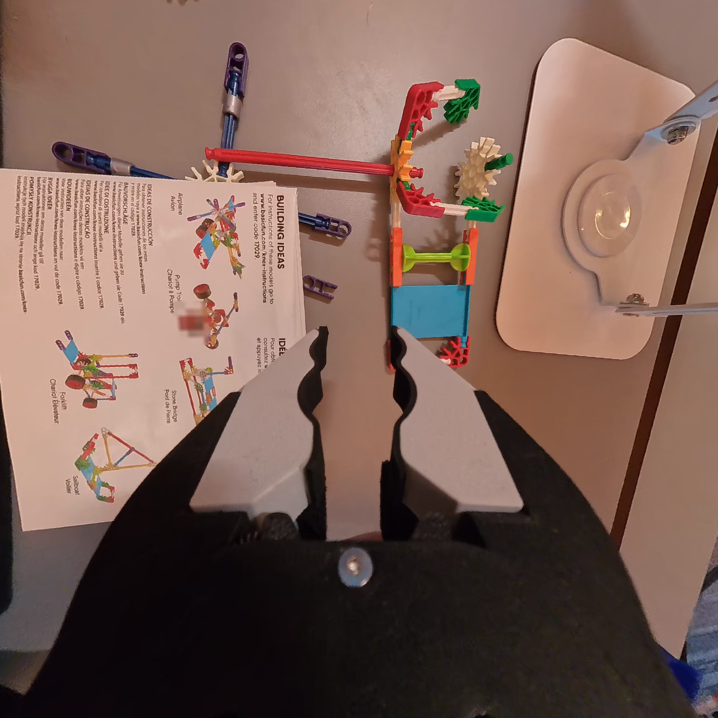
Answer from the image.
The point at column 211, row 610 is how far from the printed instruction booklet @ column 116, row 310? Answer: 0.168 metres
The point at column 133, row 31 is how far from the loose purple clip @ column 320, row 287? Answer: 0.164 metres
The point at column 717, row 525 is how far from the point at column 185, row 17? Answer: 0.679 metres
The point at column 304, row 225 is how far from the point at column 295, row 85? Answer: 0.080 metres
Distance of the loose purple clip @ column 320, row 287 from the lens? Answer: 0.206 metres
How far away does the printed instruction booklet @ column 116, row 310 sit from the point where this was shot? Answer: 0.159 metres
